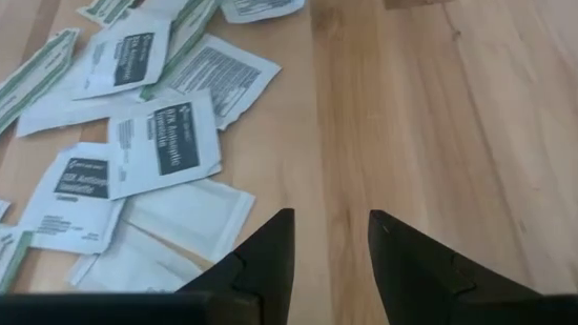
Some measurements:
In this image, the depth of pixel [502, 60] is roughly 0.165 metres.
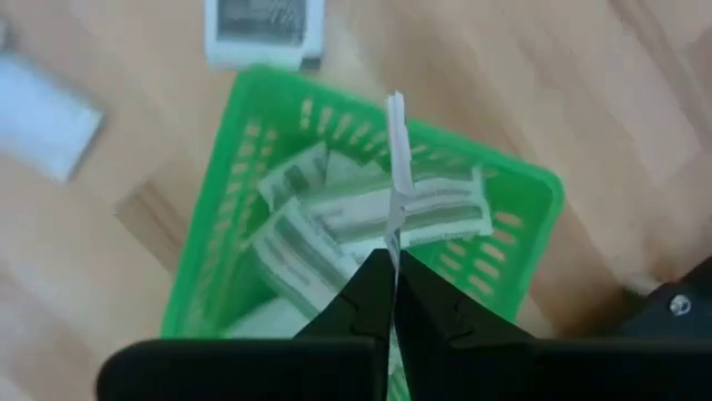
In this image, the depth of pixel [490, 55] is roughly 0.168 metres.
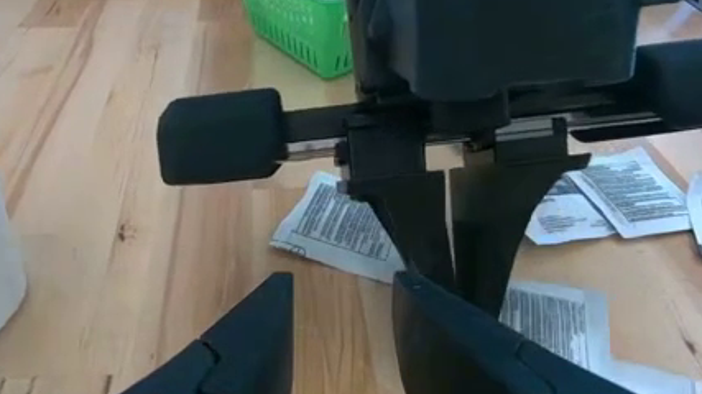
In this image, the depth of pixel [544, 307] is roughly 0.221 metres.
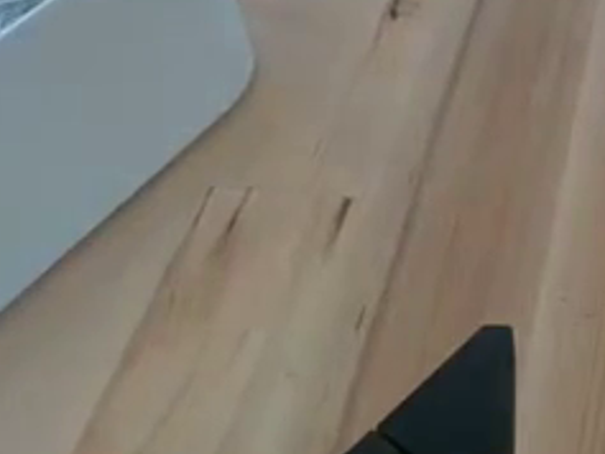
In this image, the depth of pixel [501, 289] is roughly 0.174 metres.
